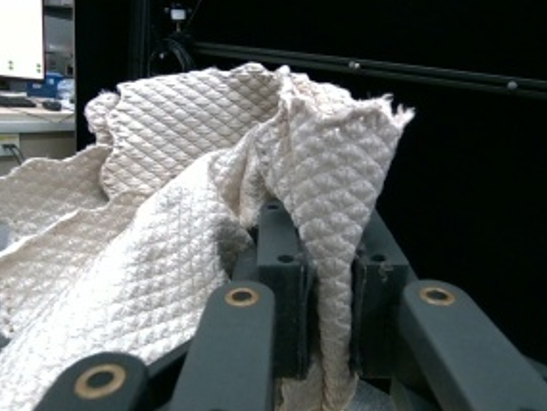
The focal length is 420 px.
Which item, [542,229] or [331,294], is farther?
[542,229]

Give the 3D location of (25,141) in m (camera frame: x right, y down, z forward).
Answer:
(-0.907, -0.236, 1.532)

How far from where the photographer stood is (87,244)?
0.132 meters

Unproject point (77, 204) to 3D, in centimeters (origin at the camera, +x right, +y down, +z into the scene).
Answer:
(-7.2, 0.0, 15.3)

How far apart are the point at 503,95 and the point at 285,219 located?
0.975 metres

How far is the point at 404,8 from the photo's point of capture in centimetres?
99.3

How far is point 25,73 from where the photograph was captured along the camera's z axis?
5.704 ft

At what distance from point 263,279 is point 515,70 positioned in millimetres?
1017

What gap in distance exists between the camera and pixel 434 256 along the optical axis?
41.04 inches

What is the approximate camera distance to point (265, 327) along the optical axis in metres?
0.064

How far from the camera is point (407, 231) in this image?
1.071 metres

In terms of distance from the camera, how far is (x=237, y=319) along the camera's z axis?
0.066 m

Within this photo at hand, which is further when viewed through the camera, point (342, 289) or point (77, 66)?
point (77, 66)

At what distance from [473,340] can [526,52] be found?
1025 millimetres

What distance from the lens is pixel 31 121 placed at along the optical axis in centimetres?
150.8

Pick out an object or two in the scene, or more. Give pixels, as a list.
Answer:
- cloth [192, 210]

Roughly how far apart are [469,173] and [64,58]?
190.43 inches

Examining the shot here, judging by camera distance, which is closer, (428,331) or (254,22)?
(428,331)
